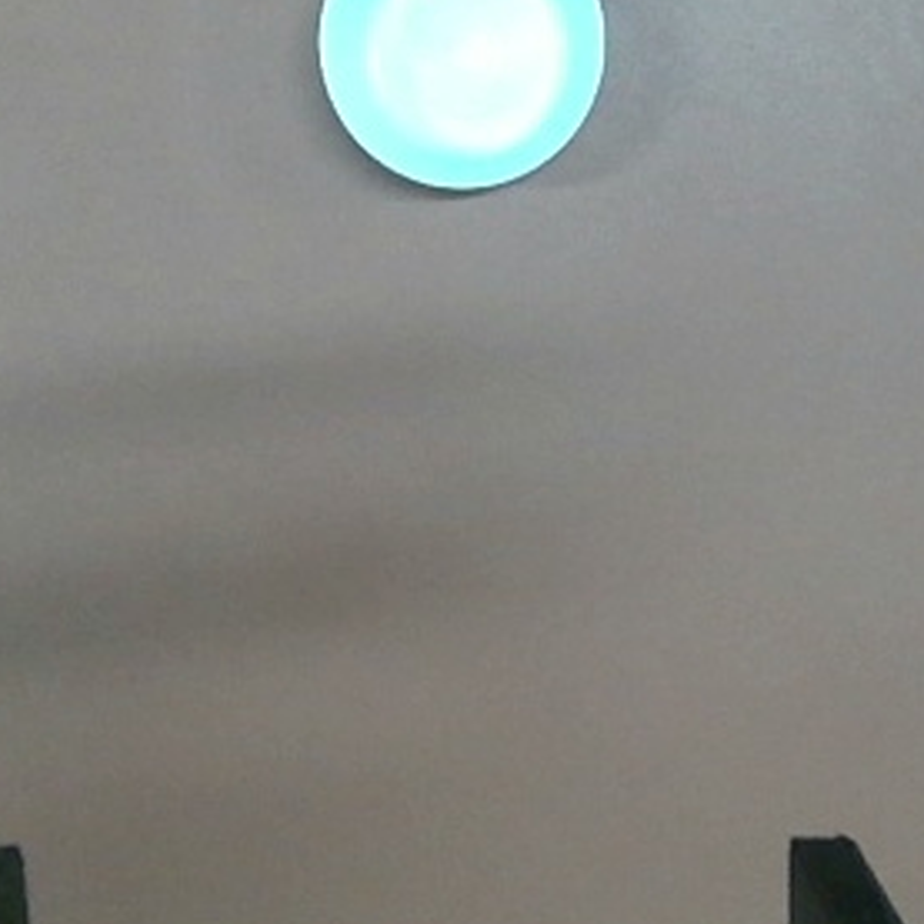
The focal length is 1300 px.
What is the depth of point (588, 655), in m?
0.632
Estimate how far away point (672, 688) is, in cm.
63.3
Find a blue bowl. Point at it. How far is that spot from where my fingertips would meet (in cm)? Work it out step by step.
Where the fingertips would meet: at (410, 862), depth ≈ 16.4 cm
Blue bowl: at (462, 35), depth ≈ 58.0 cm
Ahead = object depth − fingertip depth = 58.0 − 16.4 = 41.6 cm
Right of the fingertips ≈ -0.4 cm
Down from the fingertips ≈ -22.0 cm
Straight-line distance = √(ahead² + right² + down²) = √(41.6² + (-0.4)² + (-22.0)²) = 47.1 cm
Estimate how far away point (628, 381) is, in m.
0.609
